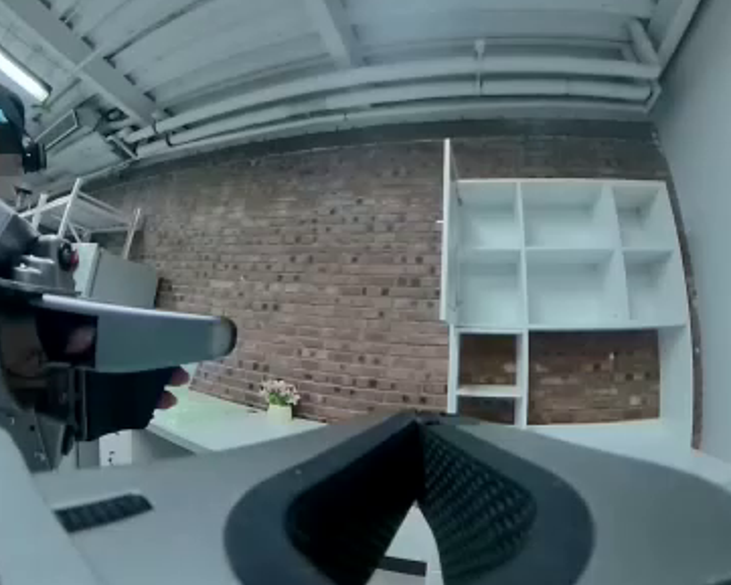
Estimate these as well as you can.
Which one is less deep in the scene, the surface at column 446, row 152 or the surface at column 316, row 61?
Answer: The surface at column 446, row 152 is nearer.
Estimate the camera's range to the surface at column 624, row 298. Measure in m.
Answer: 0.96 m or so.
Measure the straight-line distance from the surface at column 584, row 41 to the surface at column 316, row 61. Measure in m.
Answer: Somewhere around 1.74 m.
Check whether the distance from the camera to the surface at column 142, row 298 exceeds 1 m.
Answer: yes
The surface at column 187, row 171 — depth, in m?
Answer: It's 2.38 m away.
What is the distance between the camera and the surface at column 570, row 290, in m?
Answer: Close to 1.25 m.
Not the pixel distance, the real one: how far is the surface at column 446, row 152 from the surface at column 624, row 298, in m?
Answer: Estimated: 0.92 m.
